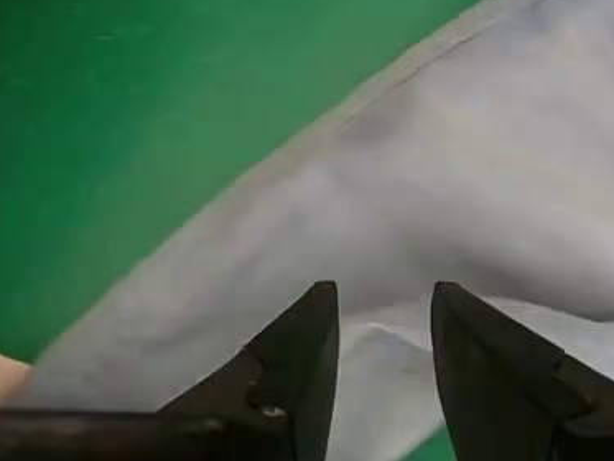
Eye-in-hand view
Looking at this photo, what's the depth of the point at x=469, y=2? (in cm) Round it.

29 cm, roughly.

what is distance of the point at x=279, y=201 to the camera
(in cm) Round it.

Depth: 26 cm.

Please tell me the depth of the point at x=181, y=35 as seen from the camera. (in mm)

293 mm or so.

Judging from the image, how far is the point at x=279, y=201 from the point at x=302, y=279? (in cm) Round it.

I get 4 cm.

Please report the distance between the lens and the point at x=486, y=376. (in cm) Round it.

Roughly 7 cm.

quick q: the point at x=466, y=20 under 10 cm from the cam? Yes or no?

No.

